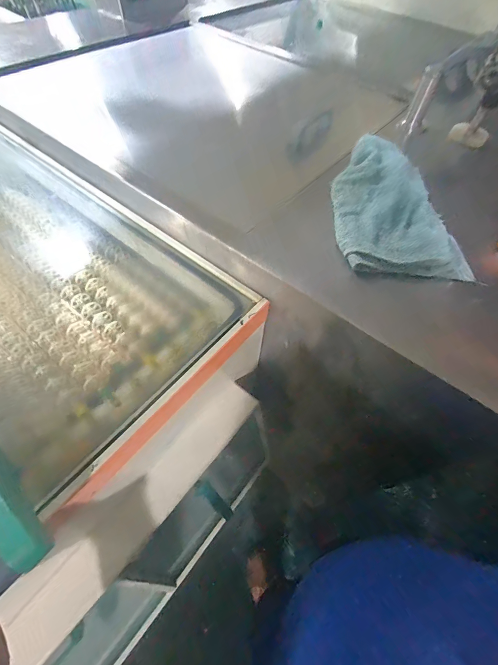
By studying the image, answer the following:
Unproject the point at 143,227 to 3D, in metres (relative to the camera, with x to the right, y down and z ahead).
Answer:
(-0.189, -0.188, 0.556)

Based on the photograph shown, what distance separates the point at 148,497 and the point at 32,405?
0.239 metres

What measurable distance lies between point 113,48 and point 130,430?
132.7 centimetres

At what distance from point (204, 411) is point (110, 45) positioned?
1.290 m

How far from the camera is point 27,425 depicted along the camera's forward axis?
0.469 metres

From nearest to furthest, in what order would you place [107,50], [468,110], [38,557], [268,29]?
[38,557]
[468,110]
[107,50]
[268,29]

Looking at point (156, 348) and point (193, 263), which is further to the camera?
point (156, 348)

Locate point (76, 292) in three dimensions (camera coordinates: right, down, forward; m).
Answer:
(-0.361, -0.085, 0.647)

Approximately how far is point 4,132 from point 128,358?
2.012 ft

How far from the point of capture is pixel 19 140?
2.183 feet

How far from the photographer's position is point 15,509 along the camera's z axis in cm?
26.9

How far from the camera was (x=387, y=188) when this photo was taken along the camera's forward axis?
49.4cm

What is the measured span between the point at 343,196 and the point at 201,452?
490 mm

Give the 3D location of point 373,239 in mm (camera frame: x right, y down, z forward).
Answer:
(182, -137, 453)

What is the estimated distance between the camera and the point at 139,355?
1.892ft

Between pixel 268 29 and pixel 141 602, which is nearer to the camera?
pixel 141 602

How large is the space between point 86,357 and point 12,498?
1.057 feet

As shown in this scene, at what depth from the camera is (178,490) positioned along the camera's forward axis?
19.13 inches

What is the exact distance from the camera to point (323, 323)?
1.416 ft

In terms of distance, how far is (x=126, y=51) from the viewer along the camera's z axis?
103.1cm

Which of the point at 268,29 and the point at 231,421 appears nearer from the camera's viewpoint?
the point at 231,421

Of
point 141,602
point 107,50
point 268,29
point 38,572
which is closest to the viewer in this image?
point 38,572

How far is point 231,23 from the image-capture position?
147.4 centimetres
